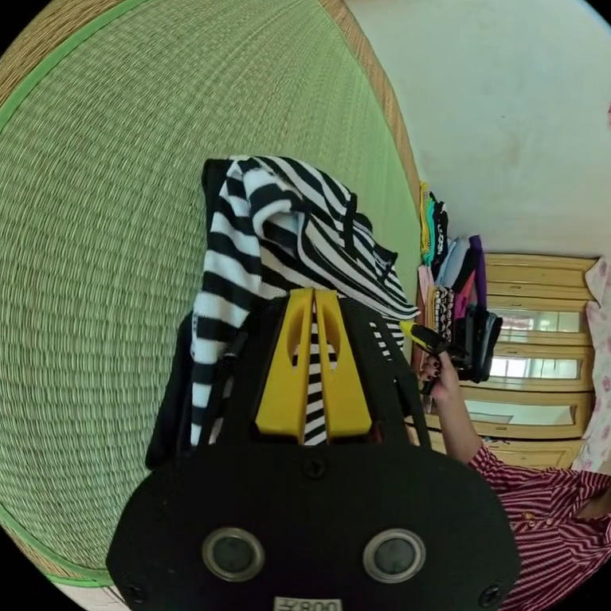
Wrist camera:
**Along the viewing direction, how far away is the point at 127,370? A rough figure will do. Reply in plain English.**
It's about 9 cm away.

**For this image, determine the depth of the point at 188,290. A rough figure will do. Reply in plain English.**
12 cm.

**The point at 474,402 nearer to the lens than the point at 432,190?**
No.

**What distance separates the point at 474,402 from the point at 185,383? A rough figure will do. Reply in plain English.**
That's roughly 220 cm.

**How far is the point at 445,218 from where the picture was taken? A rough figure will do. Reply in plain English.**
It's 108 cm away.

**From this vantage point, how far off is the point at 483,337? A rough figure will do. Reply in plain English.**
Looks like 111 cm.

